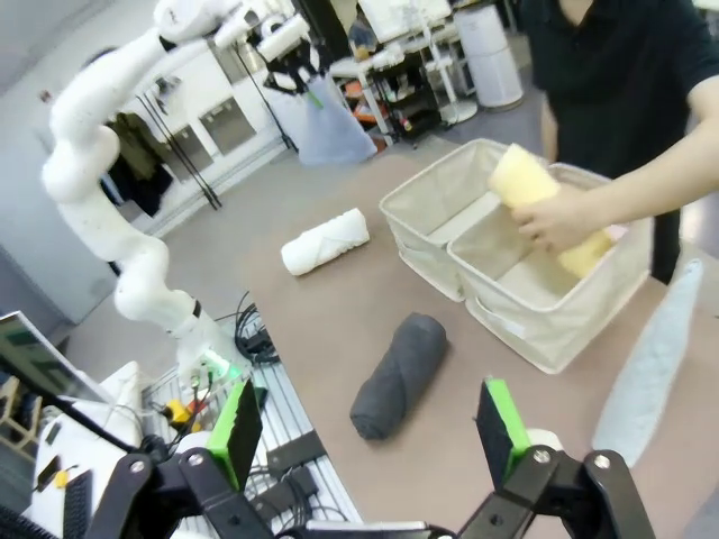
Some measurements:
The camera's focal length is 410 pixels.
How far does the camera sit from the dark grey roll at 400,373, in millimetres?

The camera is 578 millimetres from the dark grey roll at 400,373.

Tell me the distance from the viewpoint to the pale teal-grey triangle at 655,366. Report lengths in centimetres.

About 37.1 centimetres from the camera.

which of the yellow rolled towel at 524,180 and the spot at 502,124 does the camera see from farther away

The spot at 502,124, I'd say.

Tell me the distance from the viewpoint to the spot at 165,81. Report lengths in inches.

Somewhere near 134.0 inches.

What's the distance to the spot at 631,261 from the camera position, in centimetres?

51.1 centimetres from the camera.

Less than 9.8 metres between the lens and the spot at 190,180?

yes

